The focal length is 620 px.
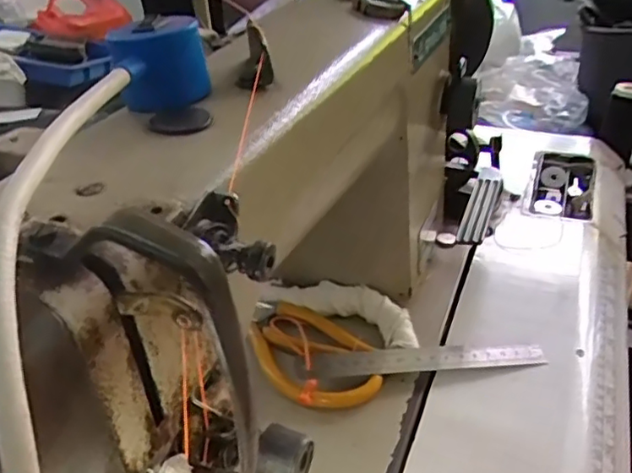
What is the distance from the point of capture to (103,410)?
16.6 centimetres

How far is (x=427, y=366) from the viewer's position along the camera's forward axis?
41.2 centimetres

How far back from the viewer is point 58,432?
15.2cm

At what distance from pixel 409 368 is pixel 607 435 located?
0.13 meters

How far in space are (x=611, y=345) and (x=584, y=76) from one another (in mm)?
412

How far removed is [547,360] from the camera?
1.386 ft

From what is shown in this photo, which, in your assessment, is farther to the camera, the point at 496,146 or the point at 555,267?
the point at 496,146

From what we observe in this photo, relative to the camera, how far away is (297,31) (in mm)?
430

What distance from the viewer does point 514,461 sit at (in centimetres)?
36.0

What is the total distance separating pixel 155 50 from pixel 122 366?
12.5 cm

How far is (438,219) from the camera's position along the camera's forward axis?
0.56m

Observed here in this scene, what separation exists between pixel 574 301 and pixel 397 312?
0.477 feet

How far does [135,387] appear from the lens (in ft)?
0.58

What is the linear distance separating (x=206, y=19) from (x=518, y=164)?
0.40m

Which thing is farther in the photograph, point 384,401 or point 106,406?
point 384,401

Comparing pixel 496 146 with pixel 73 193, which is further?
pixel 496 146

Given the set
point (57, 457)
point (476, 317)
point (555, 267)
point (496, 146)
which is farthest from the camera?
point (496, 146)

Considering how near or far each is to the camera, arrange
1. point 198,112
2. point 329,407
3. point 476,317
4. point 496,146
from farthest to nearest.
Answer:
point 496,146
point 476,317
point 329,407
point 198,112

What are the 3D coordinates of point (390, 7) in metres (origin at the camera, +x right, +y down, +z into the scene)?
(0.044, -0.135, 0.363)

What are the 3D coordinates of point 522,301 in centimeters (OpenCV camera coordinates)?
(16.0, 5.1, 47.8)

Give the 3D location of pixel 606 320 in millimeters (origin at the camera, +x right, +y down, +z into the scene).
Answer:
(223, 64, 474)

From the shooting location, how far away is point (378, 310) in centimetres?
45.7

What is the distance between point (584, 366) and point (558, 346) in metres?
0.02
